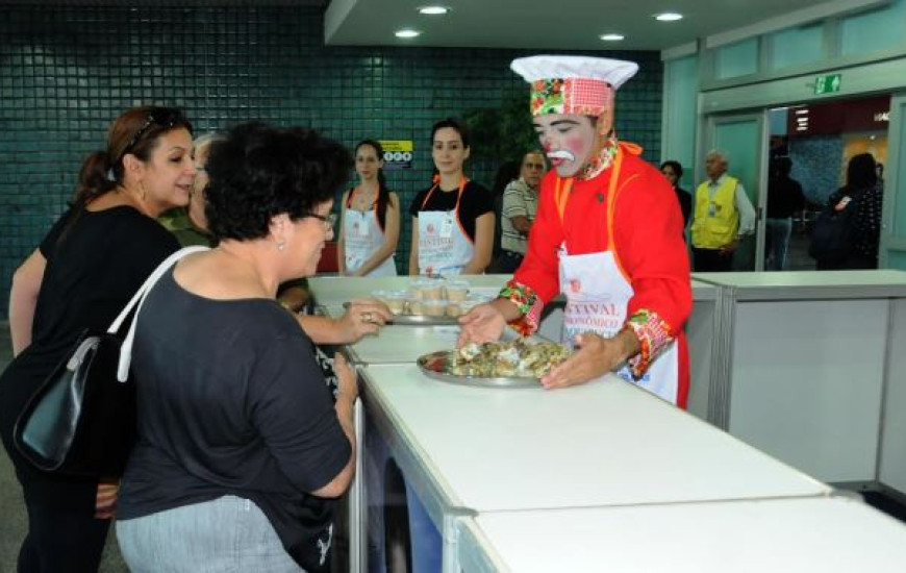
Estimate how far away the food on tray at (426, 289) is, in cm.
294.7
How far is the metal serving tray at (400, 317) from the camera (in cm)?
279.9
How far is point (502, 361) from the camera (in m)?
1.967
